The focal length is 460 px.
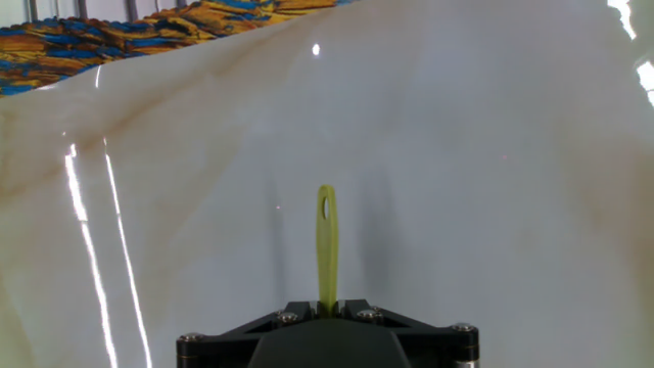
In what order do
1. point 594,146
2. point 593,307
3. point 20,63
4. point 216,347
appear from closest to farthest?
point 216,347
point 593,307
point 594,146
point 20,63

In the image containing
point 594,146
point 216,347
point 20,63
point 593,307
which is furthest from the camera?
point 20,63

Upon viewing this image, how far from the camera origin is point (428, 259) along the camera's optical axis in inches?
12.08

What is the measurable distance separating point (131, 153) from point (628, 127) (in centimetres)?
35.3

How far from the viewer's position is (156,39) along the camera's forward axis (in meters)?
0.358

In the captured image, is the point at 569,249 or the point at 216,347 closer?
the point at 216,347

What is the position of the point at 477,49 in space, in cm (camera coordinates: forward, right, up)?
(34.2, 10.8, 10.4)

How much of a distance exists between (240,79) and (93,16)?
132 mm

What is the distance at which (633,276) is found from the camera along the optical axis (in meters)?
0.297

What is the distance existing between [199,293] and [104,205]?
0.311 ft

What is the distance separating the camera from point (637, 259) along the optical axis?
30.0 cm

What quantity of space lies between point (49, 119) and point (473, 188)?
314 millimetres

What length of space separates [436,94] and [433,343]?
0.243 meters

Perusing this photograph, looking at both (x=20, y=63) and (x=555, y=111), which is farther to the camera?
(x=20, y=63)

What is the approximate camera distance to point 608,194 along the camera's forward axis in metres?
0.311

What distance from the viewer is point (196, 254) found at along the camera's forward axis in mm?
316

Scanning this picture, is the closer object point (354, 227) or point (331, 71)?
point (354, 227)

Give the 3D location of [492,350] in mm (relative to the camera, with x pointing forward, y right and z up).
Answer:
(291, 101, -100)

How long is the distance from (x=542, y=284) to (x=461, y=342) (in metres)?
0.204

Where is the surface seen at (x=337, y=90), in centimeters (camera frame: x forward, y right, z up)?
(34.0, 0.5, 7.4)

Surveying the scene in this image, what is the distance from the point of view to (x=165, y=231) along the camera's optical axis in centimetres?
32.1

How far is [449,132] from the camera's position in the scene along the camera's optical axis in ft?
1.074

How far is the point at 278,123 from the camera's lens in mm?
336
